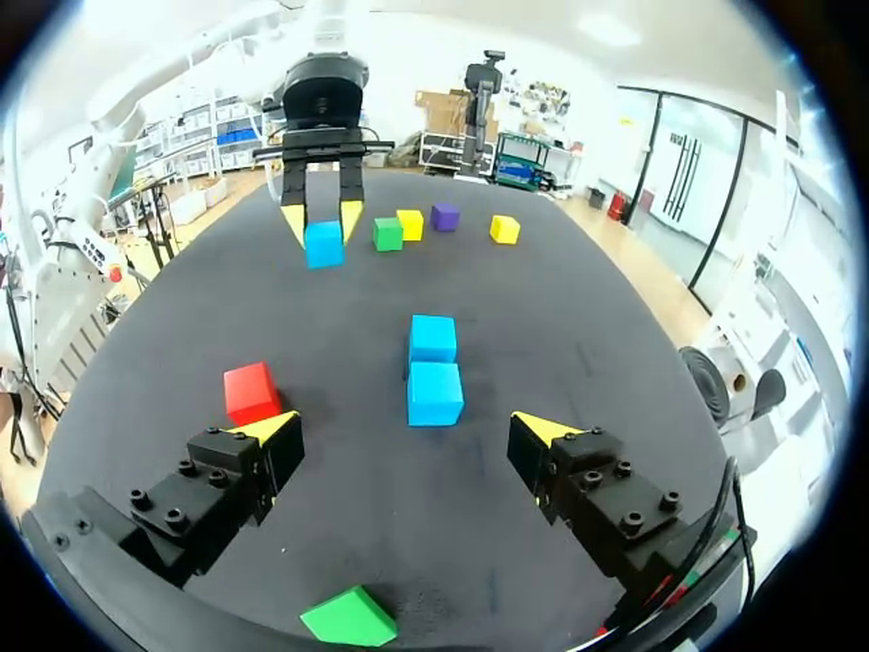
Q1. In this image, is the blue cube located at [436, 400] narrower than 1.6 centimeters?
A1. no

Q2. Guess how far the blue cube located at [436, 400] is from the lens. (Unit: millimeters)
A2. 157 millimeters

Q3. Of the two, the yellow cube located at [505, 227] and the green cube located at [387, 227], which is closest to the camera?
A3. the green cube

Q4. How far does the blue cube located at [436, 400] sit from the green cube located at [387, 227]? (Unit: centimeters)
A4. 22.3 centimeters

